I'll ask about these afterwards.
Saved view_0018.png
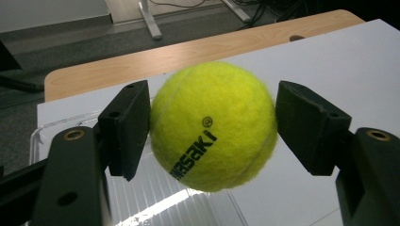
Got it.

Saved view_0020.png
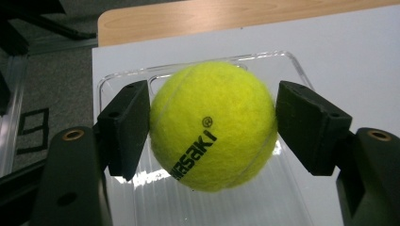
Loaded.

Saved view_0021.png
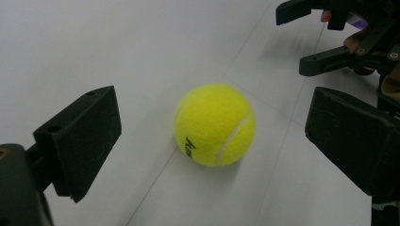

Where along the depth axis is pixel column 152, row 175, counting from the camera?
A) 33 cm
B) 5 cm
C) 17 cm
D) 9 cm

C)

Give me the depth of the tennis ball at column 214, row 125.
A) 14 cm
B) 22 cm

A)

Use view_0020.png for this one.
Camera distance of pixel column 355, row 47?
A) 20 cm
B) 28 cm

B)

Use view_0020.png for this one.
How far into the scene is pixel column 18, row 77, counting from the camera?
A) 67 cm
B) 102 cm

B)

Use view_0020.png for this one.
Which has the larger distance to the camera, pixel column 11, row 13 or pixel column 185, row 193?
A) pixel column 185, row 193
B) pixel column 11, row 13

B)

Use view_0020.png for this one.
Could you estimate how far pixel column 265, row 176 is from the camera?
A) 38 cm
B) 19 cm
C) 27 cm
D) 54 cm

B)

